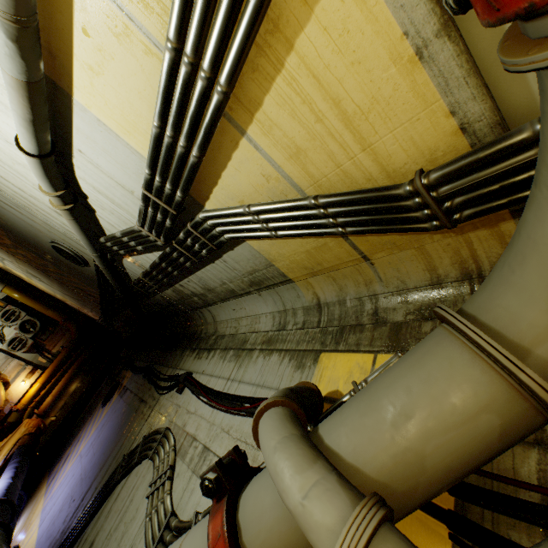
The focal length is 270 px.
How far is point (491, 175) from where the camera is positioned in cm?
143

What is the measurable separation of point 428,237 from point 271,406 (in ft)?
5.31

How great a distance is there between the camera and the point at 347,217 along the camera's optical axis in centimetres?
206

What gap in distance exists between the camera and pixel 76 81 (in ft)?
7.10

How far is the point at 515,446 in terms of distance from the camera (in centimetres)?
137

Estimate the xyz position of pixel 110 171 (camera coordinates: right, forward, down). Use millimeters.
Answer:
(-1774, 2980, -1113)

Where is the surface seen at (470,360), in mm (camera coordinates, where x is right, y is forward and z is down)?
(777, 1084, 340)

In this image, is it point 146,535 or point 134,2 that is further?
point 146,535

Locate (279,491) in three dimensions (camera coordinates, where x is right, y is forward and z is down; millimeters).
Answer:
(24, 1157, 917)

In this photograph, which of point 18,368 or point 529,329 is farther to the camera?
point 18,368

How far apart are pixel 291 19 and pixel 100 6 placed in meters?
1.21

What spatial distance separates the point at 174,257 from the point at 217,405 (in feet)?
6.97

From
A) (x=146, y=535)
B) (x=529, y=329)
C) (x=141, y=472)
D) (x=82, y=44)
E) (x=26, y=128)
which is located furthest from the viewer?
(x=141, y=472)

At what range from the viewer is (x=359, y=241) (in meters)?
2.35

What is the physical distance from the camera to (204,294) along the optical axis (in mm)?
4969

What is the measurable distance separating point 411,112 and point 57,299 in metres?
17.9

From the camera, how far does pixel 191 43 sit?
145cm

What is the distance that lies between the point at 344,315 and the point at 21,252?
10.0 metres

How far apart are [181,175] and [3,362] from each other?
1619 centimetres

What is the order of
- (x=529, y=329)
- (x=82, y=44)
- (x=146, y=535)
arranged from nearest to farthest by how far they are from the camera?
(x=529, y=329)
(x=82, y=44)
(x=146, y=535)

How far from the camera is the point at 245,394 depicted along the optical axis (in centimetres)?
340

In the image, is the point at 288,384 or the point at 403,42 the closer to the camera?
the point at 403,42

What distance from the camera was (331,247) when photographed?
2555 mm
